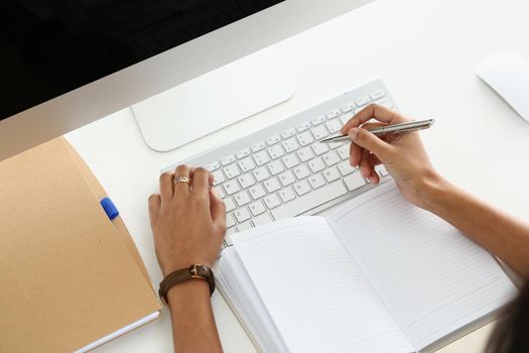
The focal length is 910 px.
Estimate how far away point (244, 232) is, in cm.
98.5
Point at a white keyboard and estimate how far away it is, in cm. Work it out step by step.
Position in the image: (289, 164)
Endpoints: (223, 199), (394, 108)
Size in pixels = √((394 − 223)² + (199 − 108)²) = 194 px
Physical size ≈ 22.4 cm
Depth = focal length × physical size ÷ size in pixels = 910 × 22.4 ÷ 194 = 105.1 cm
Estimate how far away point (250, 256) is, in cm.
97.4
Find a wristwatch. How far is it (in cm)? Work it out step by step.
Position in the image: (185, 276)
Endpoints: (158, 289), (212, 270)
Size in pixels = √((212 − 158)² + (289 − 270)²) = 57 px
Physical size ≈ 6.2 cm
Depth = focal length × physical size ÷ size in pixels = 910 × 6.2 ÷ 57 = 99.0 cm
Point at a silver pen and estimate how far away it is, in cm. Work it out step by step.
Position in the image: (387, 130)
Endpoints: (319, 142), (434, 121)
Size in pixels = √((434 − 319)² + (142 − 121)²) = 117 px
Physical size ≈ 13.2 cm
Depth = focal length × physical size ÷ size in pixels = 910 × 13.2 ÷ 117 = 102.7 cm
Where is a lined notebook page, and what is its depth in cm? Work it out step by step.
Position in the image: (420, 264)
Endpoints: (344, 206), (483, 315)
Size in pixels = √((483 − 344)² + (315 − 206)²) = 177 px
Physical size ≈ 19.1 cm
Depth = focal length × physical size ÷ size in pixels = 910 × 19.1 ÷ 177 = 98.2 cm
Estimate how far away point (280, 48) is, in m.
1.141
